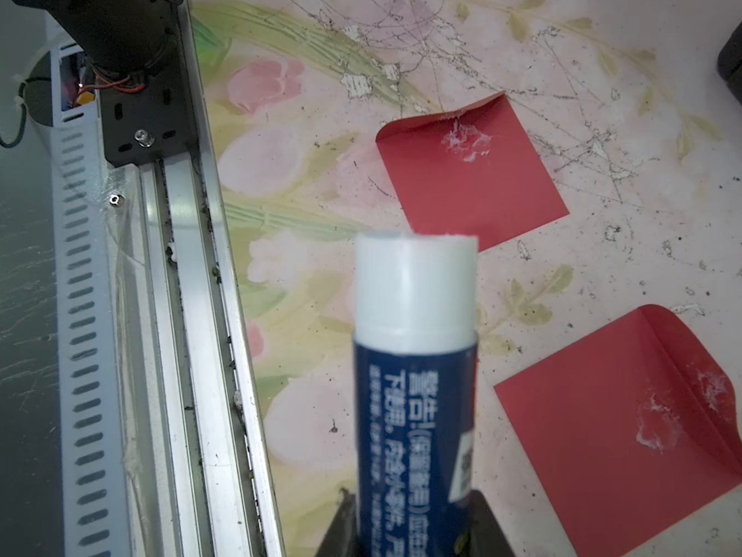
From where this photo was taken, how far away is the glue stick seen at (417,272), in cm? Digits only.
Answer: 5.9
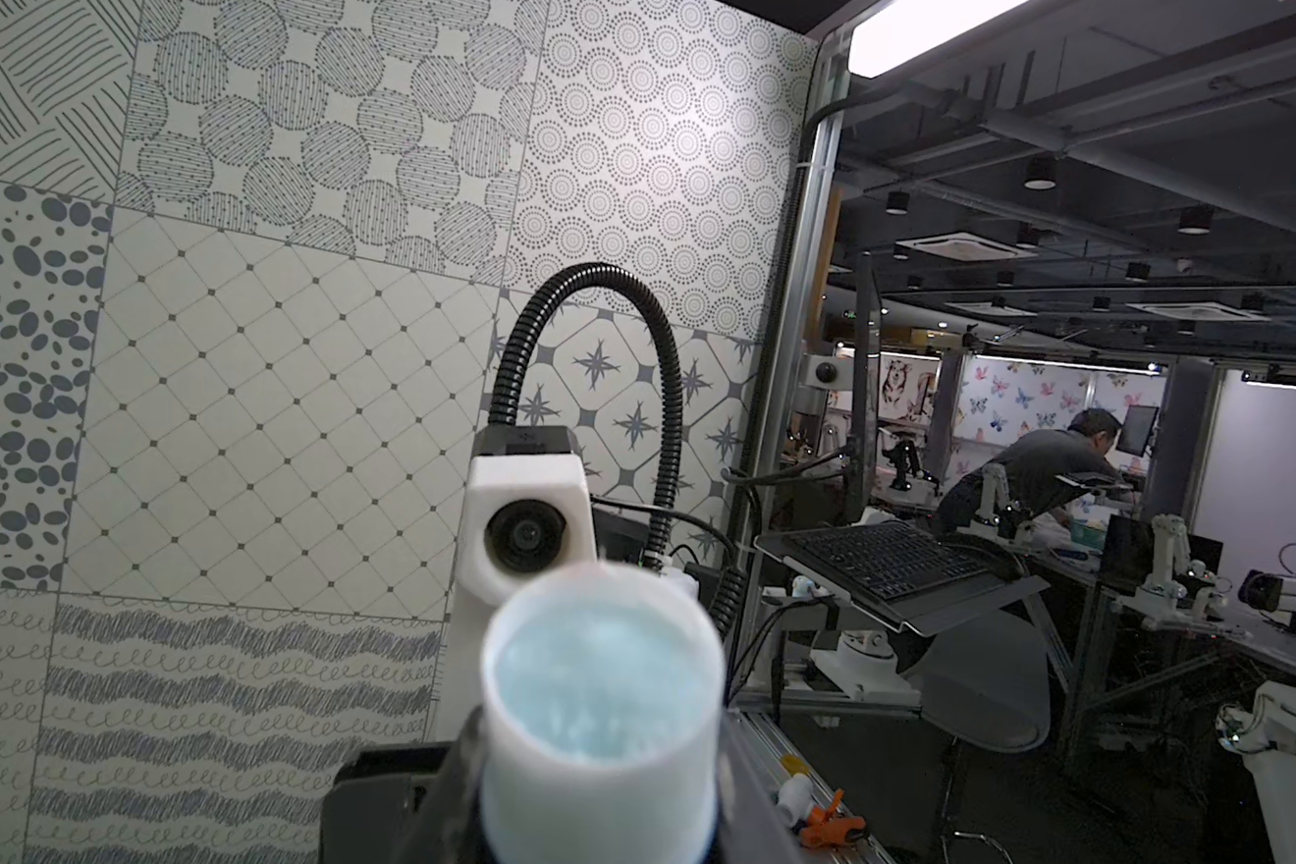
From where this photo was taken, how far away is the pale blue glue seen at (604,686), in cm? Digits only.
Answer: 6.3
